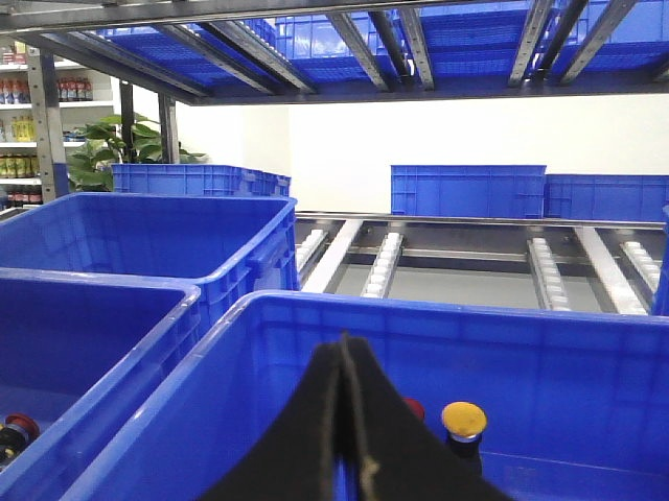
To get the blue crate at (570,386) out of the picture by the shortest sideways route, do I slide it left or right?
A. left
B. right
-> B. right
If the blue crate at (570,386) were shoved to the right across the picture, would it head toward the edge or the middle?
A. the middle
B. the edge
-> B. the edge
